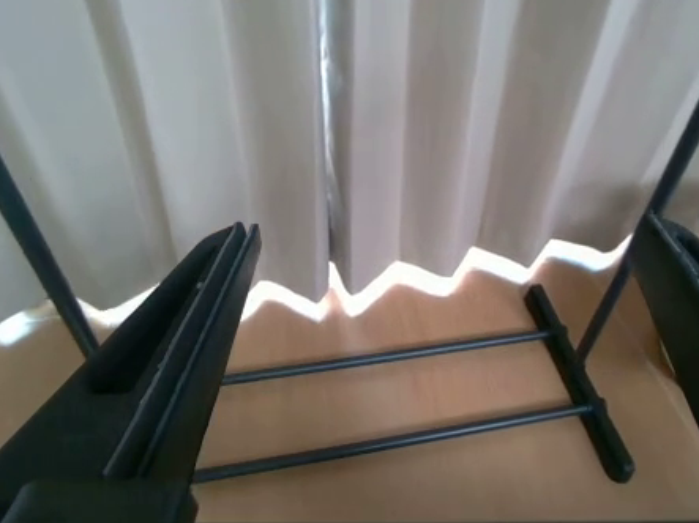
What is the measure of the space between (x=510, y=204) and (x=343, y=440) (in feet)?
1.779

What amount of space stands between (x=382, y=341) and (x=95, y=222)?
535 mm

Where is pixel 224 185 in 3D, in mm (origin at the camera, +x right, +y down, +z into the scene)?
(-199, -124, 864)

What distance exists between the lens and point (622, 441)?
0.804 meters

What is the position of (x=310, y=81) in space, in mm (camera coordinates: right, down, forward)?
(-53, -253, 730)

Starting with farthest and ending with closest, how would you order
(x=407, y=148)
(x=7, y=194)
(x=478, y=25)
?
(x=407, y=148), (x=478, y=25), (x=7, y=194)

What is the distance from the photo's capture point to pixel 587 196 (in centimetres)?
103.4

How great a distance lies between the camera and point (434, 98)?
797 millimetres

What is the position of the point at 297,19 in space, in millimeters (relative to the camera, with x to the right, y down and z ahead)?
(-65, -312, 673)

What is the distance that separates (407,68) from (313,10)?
17.7 centimetres

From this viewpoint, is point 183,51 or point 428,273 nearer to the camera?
point 183,51

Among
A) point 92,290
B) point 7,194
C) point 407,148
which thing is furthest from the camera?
point 92,290

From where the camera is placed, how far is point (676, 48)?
2.586 feet

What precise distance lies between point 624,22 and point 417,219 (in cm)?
47.4

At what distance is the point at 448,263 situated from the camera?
1.048m

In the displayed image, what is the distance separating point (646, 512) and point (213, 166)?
85.6 cm

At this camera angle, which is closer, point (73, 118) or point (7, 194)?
point (7, 194)

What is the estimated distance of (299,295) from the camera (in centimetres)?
105.0

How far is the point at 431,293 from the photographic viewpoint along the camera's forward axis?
1.087m

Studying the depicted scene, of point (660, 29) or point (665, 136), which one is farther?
point (665, 136)

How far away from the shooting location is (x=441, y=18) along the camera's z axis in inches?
27.86

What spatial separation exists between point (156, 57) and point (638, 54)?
0.744m

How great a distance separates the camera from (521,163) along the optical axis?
3.038ft
